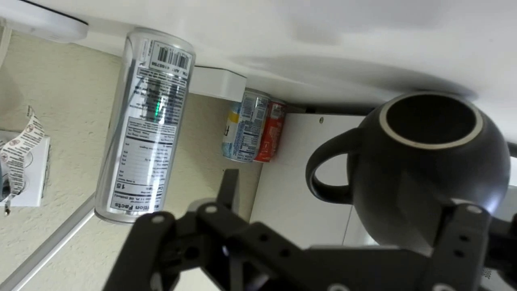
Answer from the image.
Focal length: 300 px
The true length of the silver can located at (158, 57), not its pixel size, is 15 cm.
